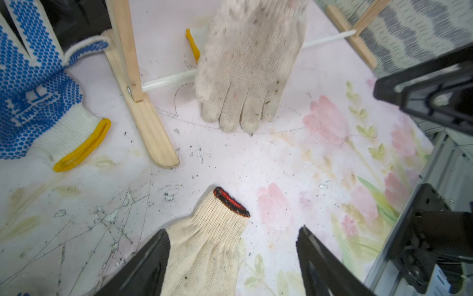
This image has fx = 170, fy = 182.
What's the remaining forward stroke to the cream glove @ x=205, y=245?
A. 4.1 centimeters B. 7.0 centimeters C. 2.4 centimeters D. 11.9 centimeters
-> B.
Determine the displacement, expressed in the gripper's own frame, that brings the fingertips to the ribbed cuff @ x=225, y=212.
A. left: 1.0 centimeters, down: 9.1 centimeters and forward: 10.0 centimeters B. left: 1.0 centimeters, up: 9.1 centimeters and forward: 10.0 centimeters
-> A.
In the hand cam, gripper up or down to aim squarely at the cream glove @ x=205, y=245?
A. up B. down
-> B.
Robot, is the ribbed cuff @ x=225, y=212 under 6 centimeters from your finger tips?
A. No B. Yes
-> A.
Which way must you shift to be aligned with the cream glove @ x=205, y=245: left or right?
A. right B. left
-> B.
